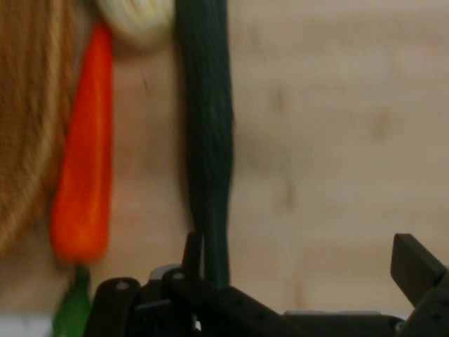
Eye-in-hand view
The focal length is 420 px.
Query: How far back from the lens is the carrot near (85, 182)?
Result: about 32.3 centimetres
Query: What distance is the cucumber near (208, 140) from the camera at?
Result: about 32.1 centimetres
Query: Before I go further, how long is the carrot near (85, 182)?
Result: about 18.3 centimetres
